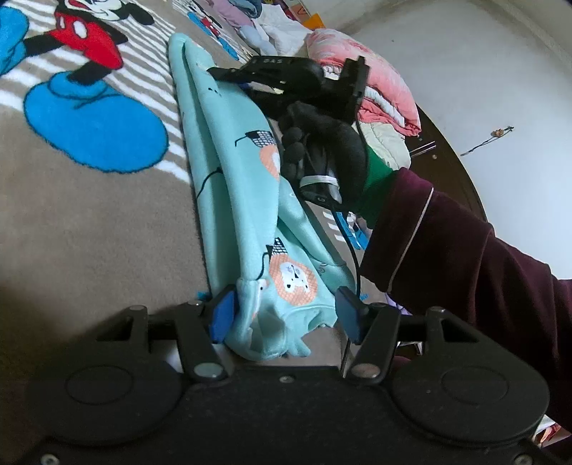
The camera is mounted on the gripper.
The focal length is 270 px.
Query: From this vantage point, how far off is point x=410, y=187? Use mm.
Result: Approximately 247 mm.
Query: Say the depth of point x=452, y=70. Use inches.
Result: Estimated at 48.7 in.
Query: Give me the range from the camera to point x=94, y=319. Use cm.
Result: I'd estimate 8.1 cm.
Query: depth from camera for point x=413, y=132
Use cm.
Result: Depth: 112.1 cm.
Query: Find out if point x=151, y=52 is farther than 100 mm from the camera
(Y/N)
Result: Y
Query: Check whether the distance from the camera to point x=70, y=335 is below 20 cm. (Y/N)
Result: Y
